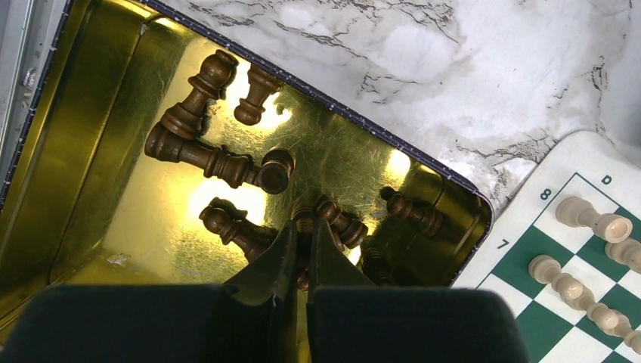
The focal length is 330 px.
the gold tin at column 91, row 113 distance from lens:
14.1 centimetres
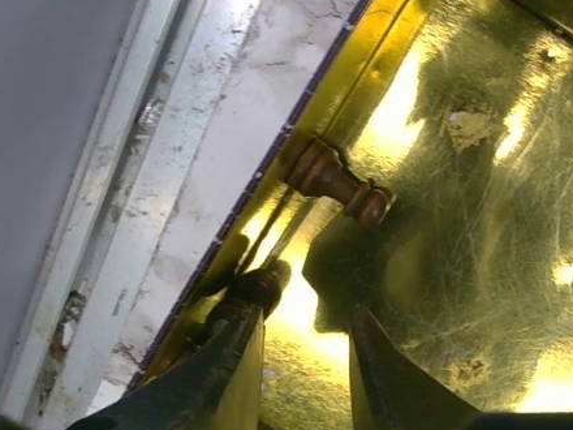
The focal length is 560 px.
the surface at column 397, row 412 distance from lens:
7.6 centimetres
